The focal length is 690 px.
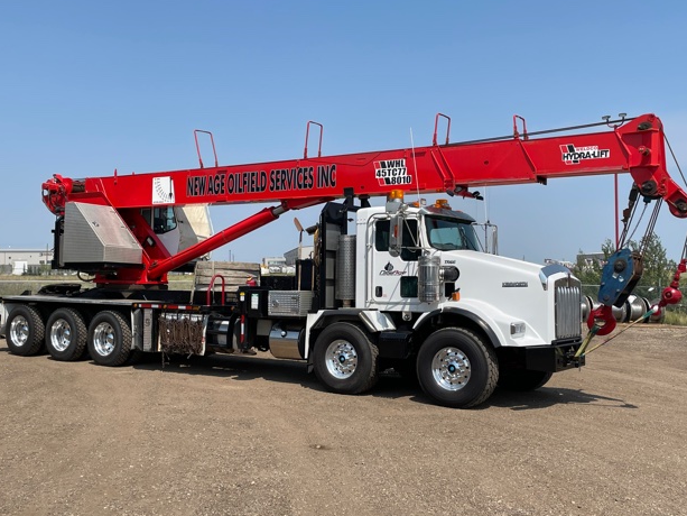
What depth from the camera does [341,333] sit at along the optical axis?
413 inches

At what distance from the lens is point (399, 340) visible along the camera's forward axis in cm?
996

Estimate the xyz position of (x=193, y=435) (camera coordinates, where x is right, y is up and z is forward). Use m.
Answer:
(-1.66, -1.96, 7.62)

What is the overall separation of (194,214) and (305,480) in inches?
420

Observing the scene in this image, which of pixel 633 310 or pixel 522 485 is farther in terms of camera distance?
pixel 633 310

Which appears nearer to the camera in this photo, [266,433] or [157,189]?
[266,433]

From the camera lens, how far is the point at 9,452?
22.8ft

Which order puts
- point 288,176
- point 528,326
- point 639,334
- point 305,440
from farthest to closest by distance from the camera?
point 639,334 > point 288,176 > point 528,326 > point 305,440

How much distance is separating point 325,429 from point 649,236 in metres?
5.11

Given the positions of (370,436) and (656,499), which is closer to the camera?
(656,499)

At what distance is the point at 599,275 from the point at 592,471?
2501 cm

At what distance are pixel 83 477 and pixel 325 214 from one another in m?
5.98

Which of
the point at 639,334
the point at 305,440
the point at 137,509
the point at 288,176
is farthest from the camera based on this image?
the point at 639,334

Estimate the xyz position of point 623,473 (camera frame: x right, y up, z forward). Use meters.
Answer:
(2.57, -1.98, 6.33)

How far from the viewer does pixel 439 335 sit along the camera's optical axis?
31.4 ft

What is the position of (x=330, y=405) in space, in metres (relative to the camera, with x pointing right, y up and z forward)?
(-0.19, -2.04, 9.55)

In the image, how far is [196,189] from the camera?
13.5 meters

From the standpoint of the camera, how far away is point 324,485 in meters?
5.98

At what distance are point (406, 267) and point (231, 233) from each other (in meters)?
4.32

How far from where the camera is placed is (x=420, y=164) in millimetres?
11028

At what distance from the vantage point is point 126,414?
346 inches

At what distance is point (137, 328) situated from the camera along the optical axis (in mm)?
13269

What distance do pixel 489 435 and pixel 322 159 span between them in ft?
19.3
